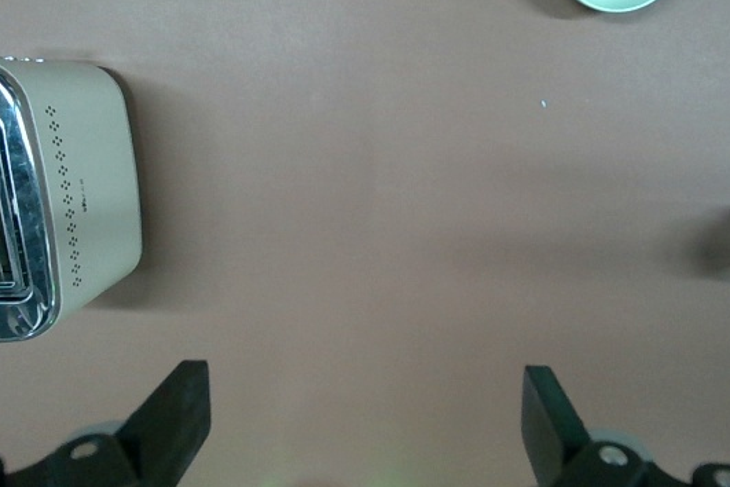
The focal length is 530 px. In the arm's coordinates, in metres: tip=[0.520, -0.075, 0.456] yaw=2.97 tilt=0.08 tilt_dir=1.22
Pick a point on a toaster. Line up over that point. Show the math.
Toaster: at (48, 227)
Going straight down, the gripper lands at: (396, 182)
Gap right in the picture ≈ -0.298 m
Gap up in the picture ≈ -0.009 m
Picture right, in the arm's axes = (cos(yaw), sin(yaw)) = (cos(2.97), sin(2.97)) = (-0.985, 0.171)
Picture up, in the arm's axes = (-sin(yaw), cos(yaw)) = (-0.171, -0.985)
Move = gap right · picture right + gap up · picture up = -0.298 · (-0.985, 0.171) + (-0.009) · (-0.171, -0.985) = (0.295, -0.042) m
New position = tip + move = (0.520, -0.075) + (0.295, -0.042) = (0.815, -0.117) m
Distance to move = √(0.295² + (-0.042)²) = 0.298 m
Lined up before the move (within 0.02 m)? 0.298 ≥ 0.02, so no
